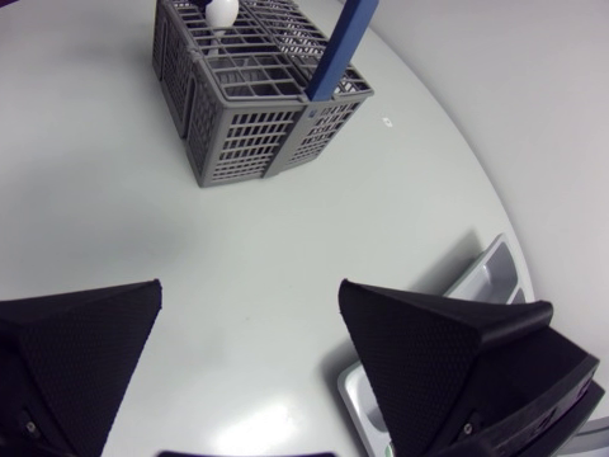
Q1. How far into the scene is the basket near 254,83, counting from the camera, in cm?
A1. 17.2 cm

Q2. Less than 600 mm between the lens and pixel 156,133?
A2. yes

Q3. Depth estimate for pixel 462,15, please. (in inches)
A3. 17.3 in

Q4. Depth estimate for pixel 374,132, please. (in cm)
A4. 41.1 cm

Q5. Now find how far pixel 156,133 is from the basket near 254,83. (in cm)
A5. 14.7 cm

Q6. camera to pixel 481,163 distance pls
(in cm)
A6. 57.8 cm

